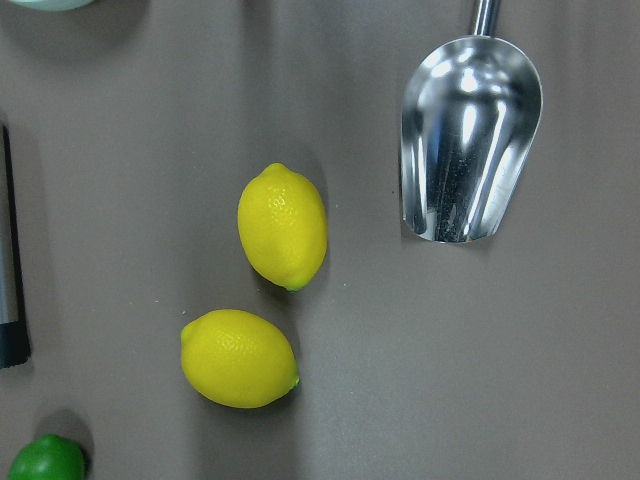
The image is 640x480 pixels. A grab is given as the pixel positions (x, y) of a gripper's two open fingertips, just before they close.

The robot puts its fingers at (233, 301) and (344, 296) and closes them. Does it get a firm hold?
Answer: No

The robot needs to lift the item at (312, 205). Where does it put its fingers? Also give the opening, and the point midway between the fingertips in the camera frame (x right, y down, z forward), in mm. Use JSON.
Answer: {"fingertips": [[227, 226], [341, 225]], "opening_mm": 85, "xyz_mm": [-28, -9, 346]}

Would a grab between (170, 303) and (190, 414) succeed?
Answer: No

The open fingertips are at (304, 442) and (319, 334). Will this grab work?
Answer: No

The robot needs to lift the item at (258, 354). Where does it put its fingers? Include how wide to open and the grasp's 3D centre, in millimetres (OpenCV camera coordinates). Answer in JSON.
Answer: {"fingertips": [[231, 298], [242, 411]], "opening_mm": 86, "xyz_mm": [-64, 88, 351]}

